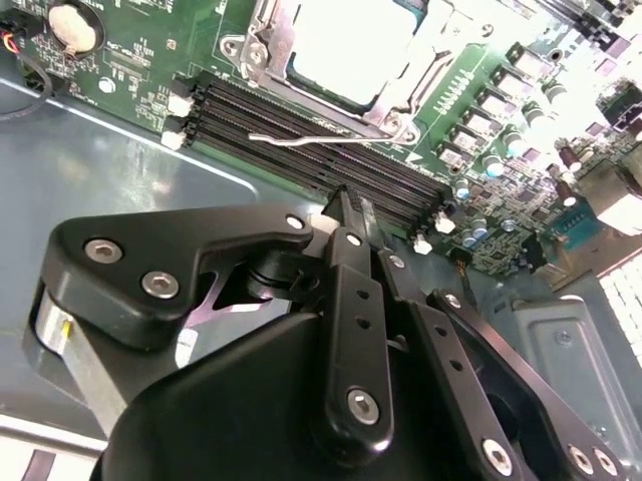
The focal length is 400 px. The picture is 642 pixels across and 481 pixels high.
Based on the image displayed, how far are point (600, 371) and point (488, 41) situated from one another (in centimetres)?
15.4

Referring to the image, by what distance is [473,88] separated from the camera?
0.594 ft

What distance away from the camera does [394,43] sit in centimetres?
16.4

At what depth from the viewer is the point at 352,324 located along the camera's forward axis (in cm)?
8.3

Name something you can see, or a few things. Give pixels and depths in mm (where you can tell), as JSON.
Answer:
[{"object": "cpu", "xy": [356, 45], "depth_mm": 166}, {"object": "thin wire lever", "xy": [288, 142]}]

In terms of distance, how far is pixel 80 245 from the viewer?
0.072 metres

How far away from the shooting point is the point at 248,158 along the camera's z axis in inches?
8.68

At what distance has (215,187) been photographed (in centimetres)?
21.5

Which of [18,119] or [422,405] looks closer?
[422,405]

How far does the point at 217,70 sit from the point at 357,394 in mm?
171

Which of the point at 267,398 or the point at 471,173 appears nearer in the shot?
the point at 267,398

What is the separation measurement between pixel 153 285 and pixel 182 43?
0.150 meters

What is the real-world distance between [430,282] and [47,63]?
238 mm

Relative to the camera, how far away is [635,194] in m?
0.179

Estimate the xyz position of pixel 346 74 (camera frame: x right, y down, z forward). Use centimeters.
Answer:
(1.2, -7.2, 17.5)

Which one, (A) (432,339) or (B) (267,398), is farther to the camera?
(A) (432,339)

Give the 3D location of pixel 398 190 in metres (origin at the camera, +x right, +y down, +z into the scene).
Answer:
(0.044, -0.026, 0.223)

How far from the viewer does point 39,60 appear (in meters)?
0.196
